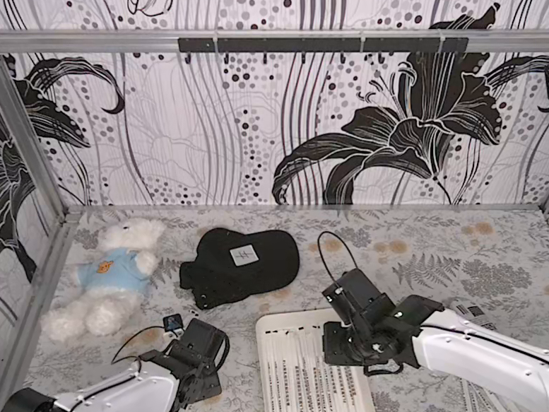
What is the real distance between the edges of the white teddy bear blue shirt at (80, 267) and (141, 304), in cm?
17.1
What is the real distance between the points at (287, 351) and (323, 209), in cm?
41.4
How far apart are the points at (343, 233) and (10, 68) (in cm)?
75.7
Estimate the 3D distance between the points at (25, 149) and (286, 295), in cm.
64.0
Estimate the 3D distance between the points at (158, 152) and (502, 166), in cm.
78.9
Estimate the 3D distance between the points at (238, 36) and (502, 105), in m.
0.565
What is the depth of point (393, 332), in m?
0.624
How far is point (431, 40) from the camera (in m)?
0.928
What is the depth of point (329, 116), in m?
1.099
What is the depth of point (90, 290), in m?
1.030
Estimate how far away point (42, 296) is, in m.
1.118
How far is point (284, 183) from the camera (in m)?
1.237
